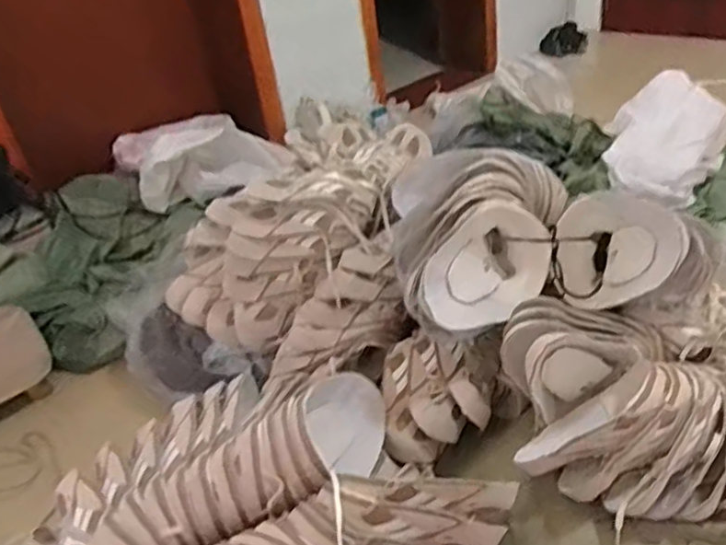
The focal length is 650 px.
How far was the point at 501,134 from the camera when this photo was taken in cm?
194.3

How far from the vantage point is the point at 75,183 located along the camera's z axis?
6.319 feet

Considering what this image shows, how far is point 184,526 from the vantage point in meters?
0.79

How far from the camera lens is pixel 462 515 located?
754 millimetres

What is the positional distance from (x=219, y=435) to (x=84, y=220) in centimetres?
108.1

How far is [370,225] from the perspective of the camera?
4.256ft

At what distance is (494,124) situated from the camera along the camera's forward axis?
6.349 feet

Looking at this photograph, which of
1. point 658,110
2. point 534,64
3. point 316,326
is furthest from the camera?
point 534,64

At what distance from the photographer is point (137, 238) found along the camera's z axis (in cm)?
180.2

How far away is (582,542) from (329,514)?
1.057 feet

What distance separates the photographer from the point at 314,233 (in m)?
1.19

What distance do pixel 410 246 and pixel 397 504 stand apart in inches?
20.42

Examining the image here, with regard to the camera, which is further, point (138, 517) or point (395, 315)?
point (395, 315)

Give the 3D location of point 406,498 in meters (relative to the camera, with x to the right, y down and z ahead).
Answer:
(0.051, 0.266, 0.742)

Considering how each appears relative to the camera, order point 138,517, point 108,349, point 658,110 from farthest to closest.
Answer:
1. point 658,110
2. point 108,349
3. point 138,517

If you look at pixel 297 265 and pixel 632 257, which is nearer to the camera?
pixel 632 257

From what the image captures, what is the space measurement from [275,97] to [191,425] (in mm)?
1758

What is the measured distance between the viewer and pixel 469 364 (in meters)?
1.07

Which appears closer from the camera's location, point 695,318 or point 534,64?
point 695,318

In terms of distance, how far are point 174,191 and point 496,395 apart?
1160 mm

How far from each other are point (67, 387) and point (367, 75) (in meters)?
1.64

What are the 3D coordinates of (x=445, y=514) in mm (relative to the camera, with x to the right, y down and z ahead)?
(100, 292, 751)

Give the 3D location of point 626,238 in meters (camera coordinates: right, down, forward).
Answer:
(0.426, -0.055, 1.011)
